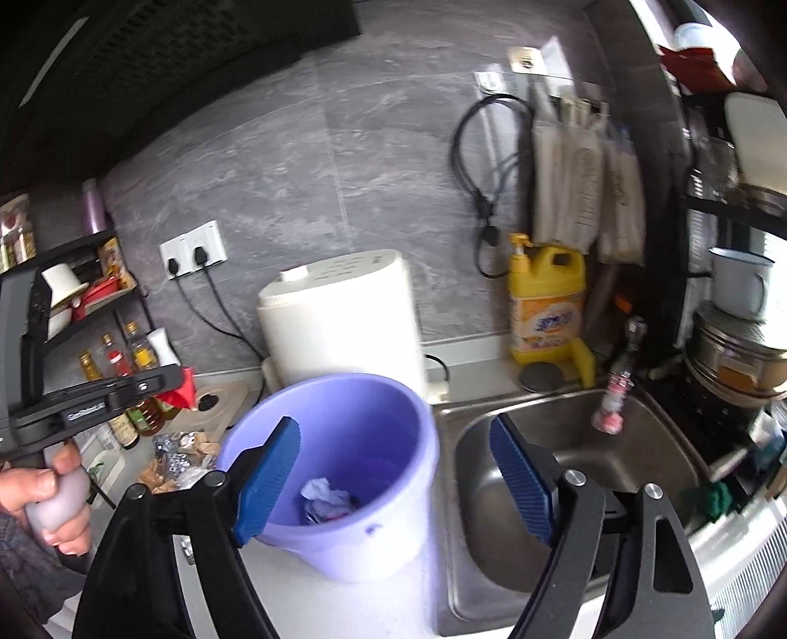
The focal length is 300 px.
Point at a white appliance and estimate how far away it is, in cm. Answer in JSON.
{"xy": [343, 313], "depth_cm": 32.8}
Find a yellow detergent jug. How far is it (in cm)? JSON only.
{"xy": [547, 291], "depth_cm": 46.0}
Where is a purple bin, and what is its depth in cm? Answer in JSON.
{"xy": [367, 431], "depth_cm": 33.2}
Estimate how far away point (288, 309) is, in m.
0.329
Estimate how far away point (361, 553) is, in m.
0.195
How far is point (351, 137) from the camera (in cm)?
43.6
